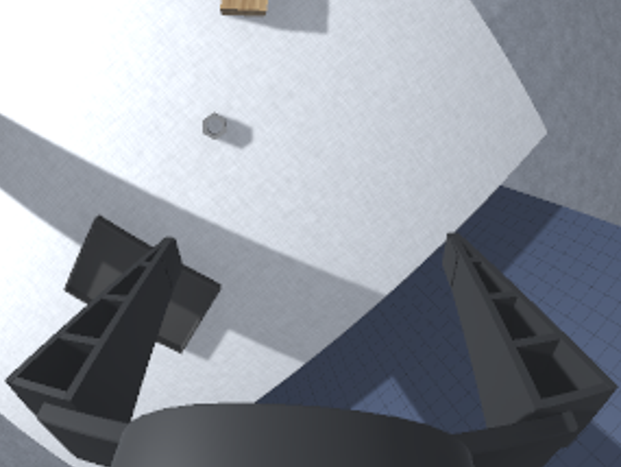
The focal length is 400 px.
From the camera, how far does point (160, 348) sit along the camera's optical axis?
492 mm

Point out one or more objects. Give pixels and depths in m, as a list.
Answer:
- tray (118, 254): 0.439 m
- nut (208, 132): 0.407 m

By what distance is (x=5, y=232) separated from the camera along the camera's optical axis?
40.3 cm

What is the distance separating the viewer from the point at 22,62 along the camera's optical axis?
347 millimetres

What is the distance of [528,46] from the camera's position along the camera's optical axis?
4.165 ft

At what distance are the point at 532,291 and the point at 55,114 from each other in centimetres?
72.6

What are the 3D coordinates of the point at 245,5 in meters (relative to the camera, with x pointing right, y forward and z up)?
(-0.069, 0.356, 0.230)

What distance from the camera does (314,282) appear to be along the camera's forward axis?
503 mm

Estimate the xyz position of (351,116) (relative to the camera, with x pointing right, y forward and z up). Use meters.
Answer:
(0.048, 0.446, 0.135)

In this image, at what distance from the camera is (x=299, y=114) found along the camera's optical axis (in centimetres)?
43.3

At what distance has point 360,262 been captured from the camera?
1.666 feet

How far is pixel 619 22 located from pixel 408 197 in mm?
1870

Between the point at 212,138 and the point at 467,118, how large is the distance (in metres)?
0.322

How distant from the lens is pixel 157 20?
36.8 centimetres
